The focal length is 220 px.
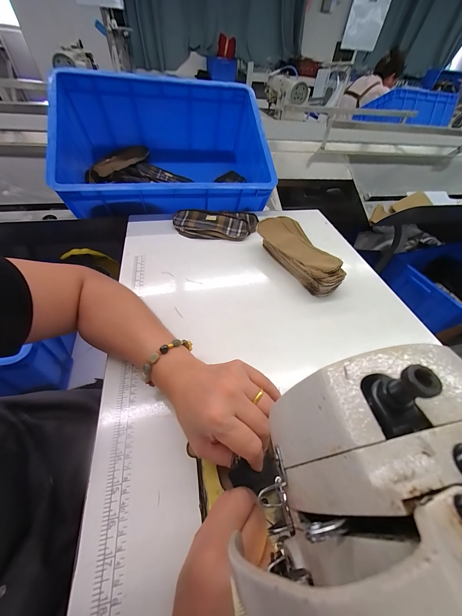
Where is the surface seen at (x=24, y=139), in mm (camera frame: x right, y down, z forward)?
(-638, -521, 674)

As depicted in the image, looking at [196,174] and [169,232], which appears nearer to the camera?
[169,232]

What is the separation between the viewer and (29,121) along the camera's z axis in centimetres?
65.3

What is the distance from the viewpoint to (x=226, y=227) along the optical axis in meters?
0.522

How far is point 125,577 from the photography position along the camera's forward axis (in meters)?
0.188

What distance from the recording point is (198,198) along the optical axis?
553 mm

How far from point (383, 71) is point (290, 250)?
2.305 m

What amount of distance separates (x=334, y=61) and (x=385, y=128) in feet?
2.927

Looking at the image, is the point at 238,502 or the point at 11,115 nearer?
the point at 238,502

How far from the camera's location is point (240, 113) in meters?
0.672

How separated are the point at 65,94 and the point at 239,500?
3.003 feet

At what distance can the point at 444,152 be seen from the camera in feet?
3.286

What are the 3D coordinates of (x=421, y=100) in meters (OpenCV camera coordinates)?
(1.062, -1.153, 1.211)

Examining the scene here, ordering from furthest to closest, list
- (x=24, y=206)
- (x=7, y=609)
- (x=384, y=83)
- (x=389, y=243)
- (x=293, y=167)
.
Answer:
(x=384, y=83) > (x=389, y=243) > (x=293, y=167) > (x=24, y=206) > (x=7, y=609)

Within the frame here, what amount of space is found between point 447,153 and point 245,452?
5.055 feet

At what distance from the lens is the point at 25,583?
9.88 inches

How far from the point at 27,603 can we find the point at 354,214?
199.8 cm

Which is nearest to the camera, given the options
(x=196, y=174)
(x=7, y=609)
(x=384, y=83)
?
(x=7, y=609)

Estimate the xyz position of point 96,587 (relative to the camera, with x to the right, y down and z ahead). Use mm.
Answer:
(-113, 236, 183)

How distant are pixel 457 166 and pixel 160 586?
66.33 inches

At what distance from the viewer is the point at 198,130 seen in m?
0.709

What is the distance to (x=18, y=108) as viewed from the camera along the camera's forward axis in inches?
24.98

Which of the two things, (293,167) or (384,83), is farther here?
(384,83)
